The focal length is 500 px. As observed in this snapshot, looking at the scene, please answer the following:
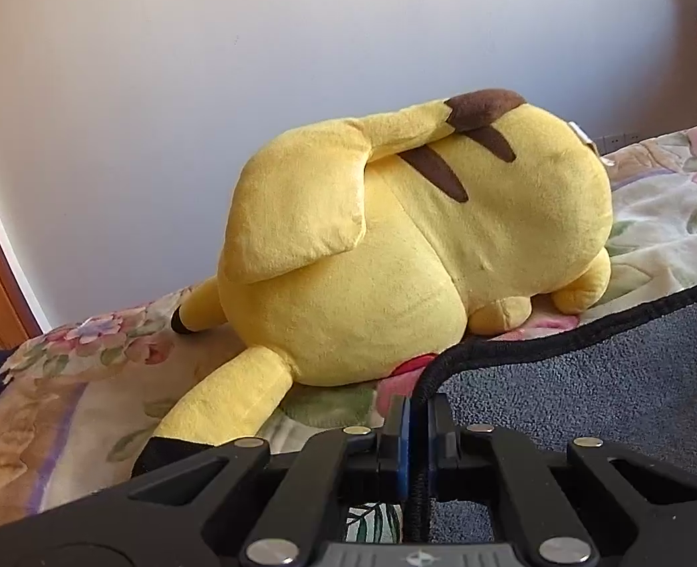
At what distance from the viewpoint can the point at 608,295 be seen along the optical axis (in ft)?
1.449

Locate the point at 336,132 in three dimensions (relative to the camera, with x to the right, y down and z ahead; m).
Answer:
(-0.013, -0.128, 0.409)

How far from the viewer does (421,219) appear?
1.363 ft

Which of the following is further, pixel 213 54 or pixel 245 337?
pixel 213 54

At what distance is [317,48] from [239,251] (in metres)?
1.093

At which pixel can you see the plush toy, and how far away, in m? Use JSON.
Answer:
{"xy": [418, 243], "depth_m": 0.410}

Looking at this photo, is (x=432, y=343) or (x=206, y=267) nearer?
(x=432, y=343)

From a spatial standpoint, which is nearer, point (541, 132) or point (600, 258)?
point (541, 132)

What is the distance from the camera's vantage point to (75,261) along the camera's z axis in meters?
1.459

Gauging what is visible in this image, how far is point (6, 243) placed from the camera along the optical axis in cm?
137.8

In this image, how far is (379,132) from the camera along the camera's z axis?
1.344ft

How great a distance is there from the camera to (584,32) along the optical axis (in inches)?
49.49

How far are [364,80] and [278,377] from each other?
112.6cm

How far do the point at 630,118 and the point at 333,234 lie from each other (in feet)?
4.754

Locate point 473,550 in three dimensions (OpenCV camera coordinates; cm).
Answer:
(1.6, 3.6, 5.9)

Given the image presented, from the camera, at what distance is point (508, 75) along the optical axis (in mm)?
1317

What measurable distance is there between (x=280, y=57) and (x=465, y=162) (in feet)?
3.413

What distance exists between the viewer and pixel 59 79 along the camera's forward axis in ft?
4.006
